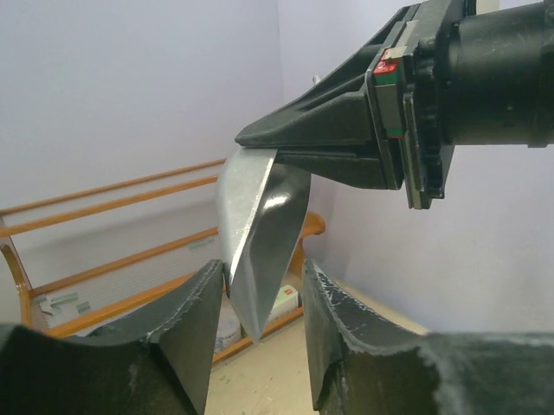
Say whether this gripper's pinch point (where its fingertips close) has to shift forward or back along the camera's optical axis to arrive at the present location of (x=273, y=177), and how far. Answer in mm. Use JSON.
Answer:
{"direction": "forward", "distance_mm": 30}

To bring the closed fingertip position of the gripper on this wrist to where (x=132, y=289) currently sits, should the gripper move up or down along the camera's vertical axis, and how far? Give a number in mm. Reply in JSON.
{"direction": "down", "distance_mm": 98}

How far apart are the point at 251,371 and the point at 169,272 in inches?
8.27

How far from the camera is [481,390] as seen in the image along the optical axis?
0.030m

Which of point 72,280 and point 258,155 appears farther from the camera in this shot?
point 72,280

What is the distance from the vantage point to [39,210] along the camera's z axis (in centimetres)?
48.5

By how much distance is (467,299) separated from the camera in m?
0.558

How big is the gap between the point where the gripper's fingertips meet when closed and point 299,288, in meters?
0.581

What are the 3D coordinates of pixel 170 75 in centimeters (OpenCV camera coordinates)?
(-19.7, -23.8, 59.1)

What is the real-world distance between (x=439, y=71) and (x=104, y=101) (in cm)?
55.2

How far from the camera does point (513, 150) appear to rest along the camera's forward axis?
0.443 m

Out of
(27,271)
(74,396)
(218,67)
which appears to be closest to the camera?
(74,396)

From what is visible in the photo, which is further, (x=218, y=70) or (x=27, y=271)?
(x=218, y=70)

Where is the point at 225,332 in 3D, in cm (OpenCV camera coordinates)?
(-9.4, 20.5, 56.5)

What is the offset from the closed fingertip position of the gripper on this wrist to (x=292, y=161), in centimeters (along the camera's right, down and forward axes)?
(1.4, -5.0, 2.4)

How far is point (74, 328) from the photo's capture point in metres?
0.431

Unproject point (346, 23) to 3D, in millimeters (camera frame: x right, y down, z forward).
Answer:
(113, -324, 580)

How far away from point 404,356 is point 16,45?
62.0 centimetres

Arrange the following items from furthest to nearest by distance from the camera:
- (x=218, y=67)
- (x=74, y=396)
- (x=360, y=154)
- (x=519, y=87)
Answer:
(x=218, y=67)
(x=360, y=154)
(x=519, y=87)
(x=74, y=396)

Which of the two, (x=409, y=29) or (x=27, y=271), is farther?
(x=27, y=271)

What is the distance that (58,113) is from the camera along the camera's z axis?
50.5 cm

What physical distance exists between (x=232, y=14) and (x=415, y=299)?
0.648m

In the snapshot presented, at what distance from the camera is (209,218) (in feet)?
2.254

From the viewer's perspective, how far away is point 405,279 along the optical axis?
64.8 cm

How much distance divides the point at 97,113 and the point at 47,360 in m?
0.593

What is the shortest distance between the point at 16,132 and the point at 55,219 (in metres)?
0.164

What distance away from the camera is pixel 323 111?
0.475 feet
